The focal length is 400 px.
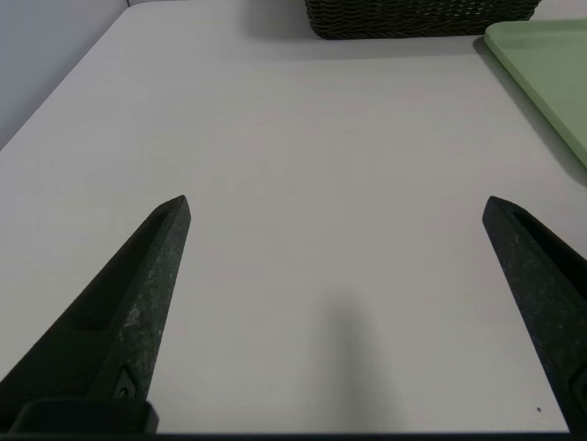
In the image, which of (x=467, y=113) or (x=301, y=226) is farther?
(x=467, y=113)

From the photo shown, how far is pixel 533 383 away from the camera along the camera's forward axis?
0.168m

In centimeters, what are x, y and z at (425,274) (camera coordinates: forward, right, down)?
(21.1, 7.1, 2.9)

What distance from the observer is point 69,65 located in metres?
0.432

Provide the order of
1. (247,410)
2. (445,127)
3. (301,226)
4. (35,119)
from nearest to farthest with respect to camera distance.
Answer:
(247,410) → (301,226) → (445,127) → (35,119)

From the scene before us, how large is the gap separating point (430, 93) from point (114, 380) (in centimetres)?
33.7

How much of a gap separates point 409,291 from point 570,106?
231 mm

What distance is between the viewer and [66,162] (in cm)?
30.2

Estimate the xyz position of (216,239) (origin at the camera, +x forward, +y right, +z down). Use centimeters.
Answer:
(23.9, -4.6, 1.1)

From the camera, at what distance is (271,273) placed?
0.219 m

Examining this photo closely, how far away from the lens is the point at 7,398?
0.200ft

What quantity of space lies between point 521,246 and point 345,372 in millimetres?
107

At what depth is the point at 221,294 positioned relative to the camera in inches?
8.32

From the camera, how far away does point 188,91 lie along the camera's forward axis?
1.198 ft

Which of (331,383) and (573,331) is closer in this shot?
(573,331)

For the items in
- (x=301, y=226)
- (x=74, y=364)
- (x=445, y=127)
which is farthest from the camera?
(x=445, y=127)

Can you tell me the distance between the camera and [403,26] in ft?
1.340

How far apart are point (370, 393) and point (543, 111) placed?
25.6 cm

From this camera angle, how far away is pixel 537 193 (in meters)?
0.247

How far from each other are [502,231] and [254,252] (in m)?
0.147

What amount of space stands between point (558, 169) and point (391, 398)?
19.8 centimetres

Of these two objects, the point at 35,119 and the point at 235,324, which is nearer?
the point at 235,324

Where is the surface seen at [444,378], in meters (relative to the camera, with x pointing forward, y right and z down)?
(0.173, 0.067, 0.070)
